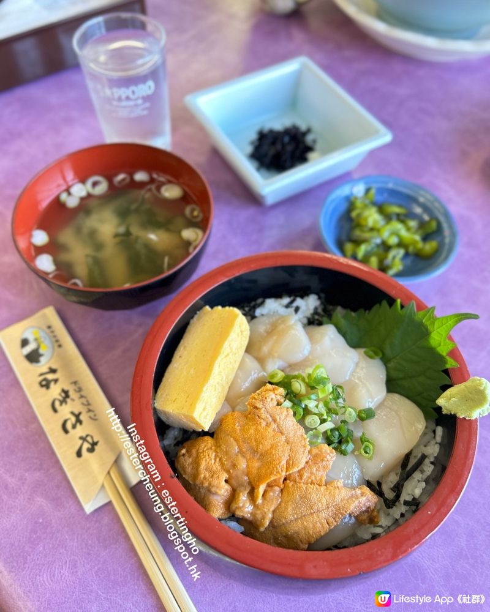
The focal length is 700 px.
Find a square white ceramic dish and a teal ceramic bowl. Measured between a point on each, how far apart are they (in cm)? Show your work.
Square white ceramic dish: pixel (282, 110), depth ≈ 51.6 cm
Teal ceramic bowl: pixel (415, 209), depth ≈ 45.0 cm
Difference in the image plane ≈ 11.7 cm
Depth difference = 51.6 − 45.0 = 6.6 cm
Distance = √(difference in the image plane² + depth difference²) = √(11.7² + 6.6²) = 13.4 cm
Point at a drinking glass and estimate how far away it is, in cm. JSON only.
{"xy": [127, 76], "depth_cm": 43.0}
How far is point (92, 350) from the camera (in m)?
0.395
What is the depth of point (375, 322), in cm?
36.0
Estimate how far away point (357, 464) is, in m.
0.333
